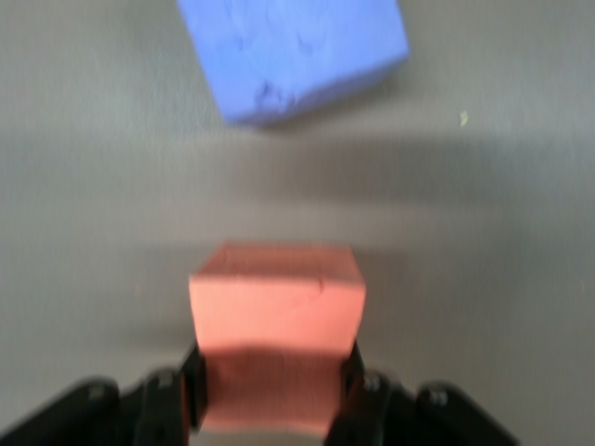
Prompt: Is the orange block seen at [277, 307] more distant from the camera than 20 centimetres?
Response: no

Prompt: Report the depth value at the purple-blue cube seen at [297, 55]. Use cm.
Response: approx. 11 centimetres

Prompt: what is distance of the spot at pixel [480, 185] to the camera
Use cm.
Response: approx. 17 centimetres

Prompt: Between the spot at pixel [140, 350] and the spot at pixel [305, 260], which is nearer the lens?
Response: the spot at pixel [305, 260]

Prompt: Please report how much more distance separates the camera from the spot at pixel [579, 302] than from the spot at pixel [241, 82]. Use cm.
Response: approx. 8 centimetres

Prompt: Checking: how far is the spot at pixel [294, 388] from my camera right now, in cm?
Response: approx. 14 centimetres

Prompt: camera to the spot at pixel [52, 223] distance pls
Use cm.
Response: approx. 18 centimetres

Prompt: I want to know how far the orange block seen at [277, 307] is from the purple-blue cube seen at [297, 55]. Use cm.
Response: approx. 8 centimetres

